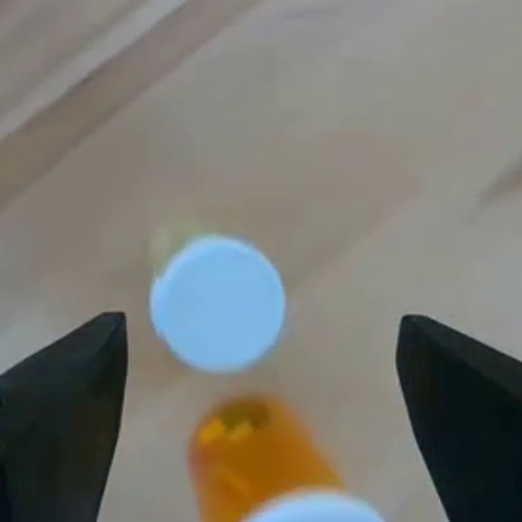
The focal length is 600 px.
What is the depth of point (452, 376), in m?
0.086
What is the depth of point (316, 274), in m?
0.206
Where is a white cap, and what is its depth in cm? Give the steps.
Pixel: (218, 292)
Edges: (173, 351), (266, 258)
Size in pixels = √((266 - 173)² + (351 - 258)²) = 132 px
Physical size ≈ 2.9 cm
Distance from the camera = focal length · physical size / size in pixels = 600 · 2.9 / 132 = 13.2 cm
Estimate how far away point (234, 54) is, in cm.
18.5
